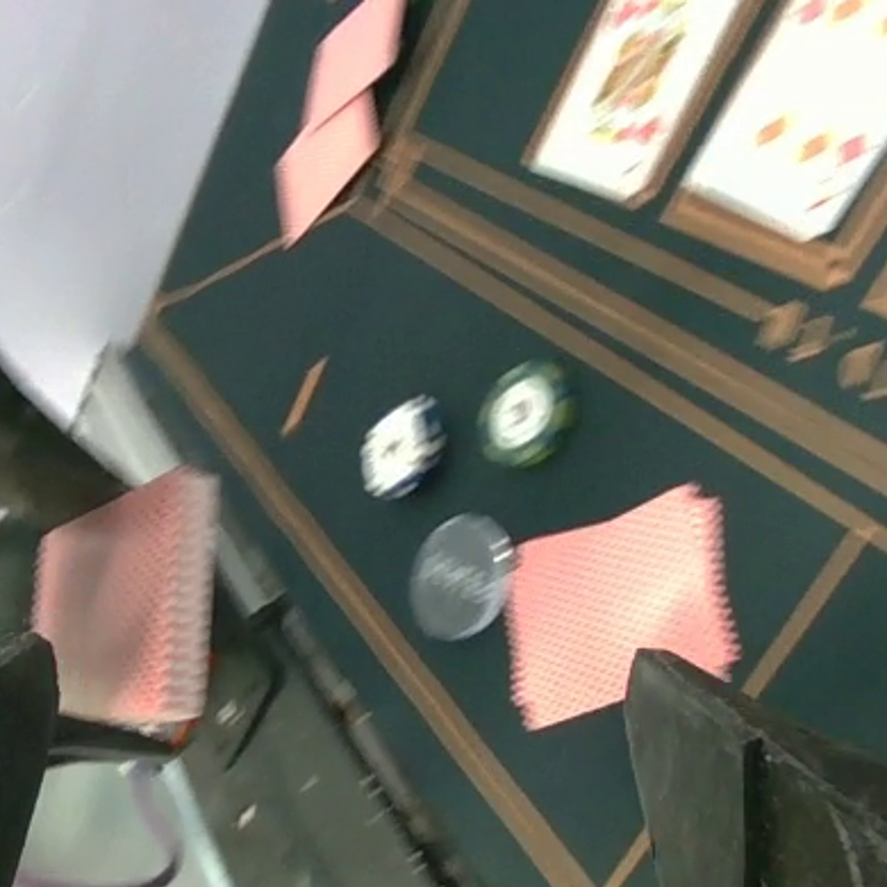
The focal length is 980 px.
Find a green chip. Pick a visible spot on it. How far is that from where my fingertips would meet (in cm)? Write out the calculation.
Where the fingertips would meet: at (337, 658), depth ≈ 14.9 cm
Green chip: at (531, 399), depth ≈ 38.5 cm
Ahead = object depth - fingertip depth = 38.5 - 14.9 = 23.6 cm
Right of the fingertips ≈ 6.7 cm
Down from the fingertips ≈ -7.3 cm
Distance = √(ahead² + right² + down²) = √(23.6² + 6.7² + (-7.3)²) = 25.6 cm
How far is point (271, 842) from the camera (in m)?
0.486
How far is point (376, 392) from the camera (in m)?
0.481
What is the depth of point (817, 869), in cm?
8.3
